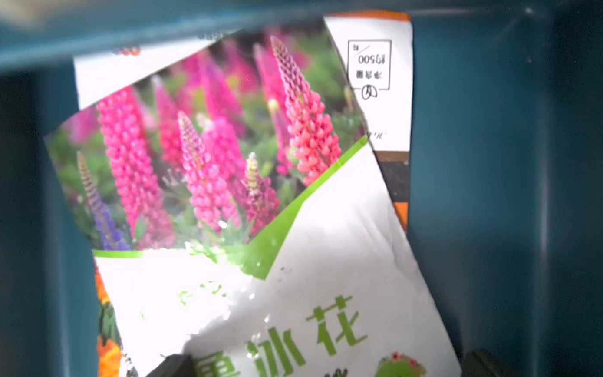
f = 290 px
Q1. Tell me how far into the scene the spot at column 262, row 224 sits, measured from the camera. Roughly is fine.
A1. 10 centimetres

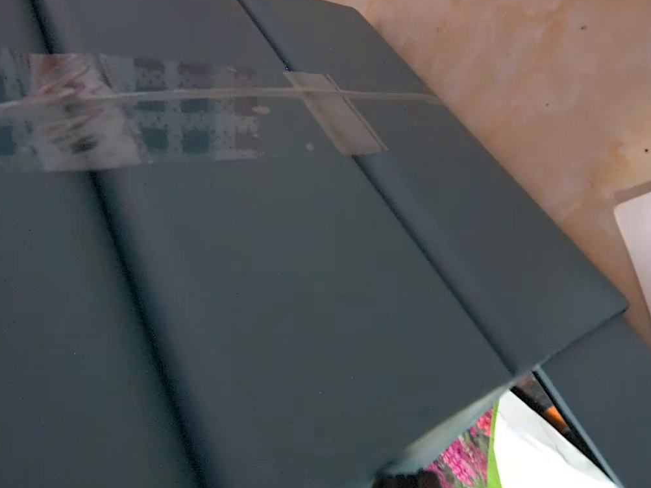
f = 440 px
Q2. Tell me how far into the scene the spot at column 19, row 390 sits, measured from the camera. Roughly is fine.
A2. 8 centimetres

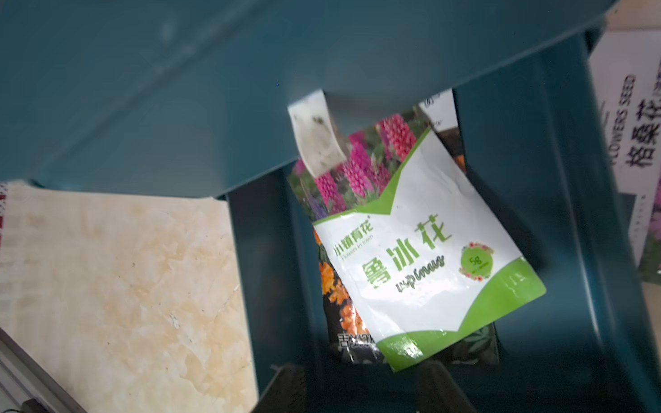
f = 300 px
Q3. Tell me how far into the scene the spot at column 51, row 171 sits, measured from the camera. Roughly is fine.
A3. 10 centimetres

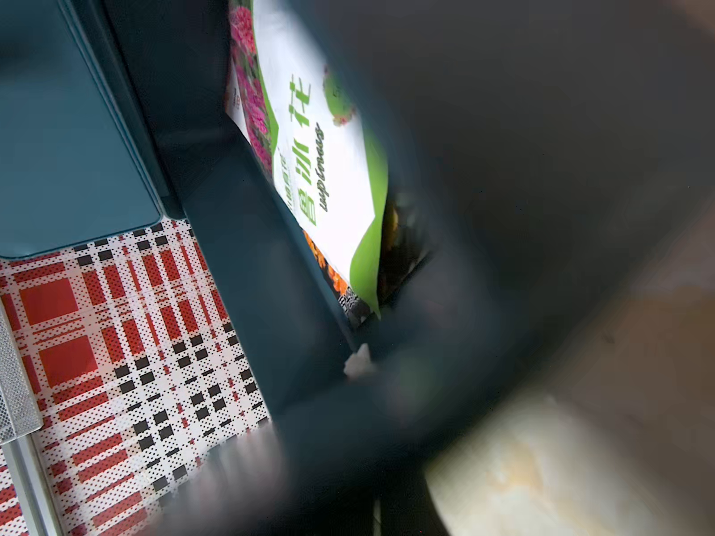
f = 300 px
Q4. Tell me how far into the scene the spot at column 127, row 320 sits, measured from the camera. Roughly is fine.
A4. 65 centimetres

